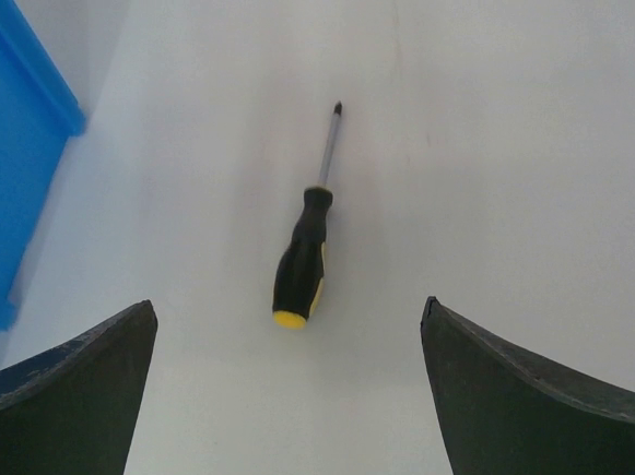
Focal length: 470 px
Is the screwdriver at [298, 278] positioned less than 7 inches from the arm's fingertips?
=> Yes.
